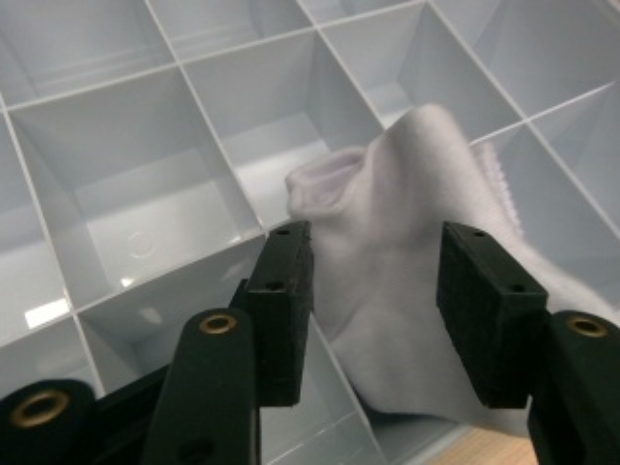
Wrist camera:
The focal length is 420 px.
### Which sits in front relative to the camera, pixel [138, 169] or the light grey compartment tray at [117, 107]?
The light grey compartment tray at [117, 107].

### What depth does the camera see pixel [297, 68] at?
23.8 centimeters.

### For this image, determine the depth of pixel [301, 101].
26.0 centimeters.

### Where along the depth axis is pixel [287, 132], counting from the camera?
26.7 centimeters.

### how far is it the light grey compartment tray at [117, 107] to pixel [460, 198]
16.2 centimeters.

### Please tell me the depth of pixel [533, 347] as seen from the camera.
7.2 centimeters.

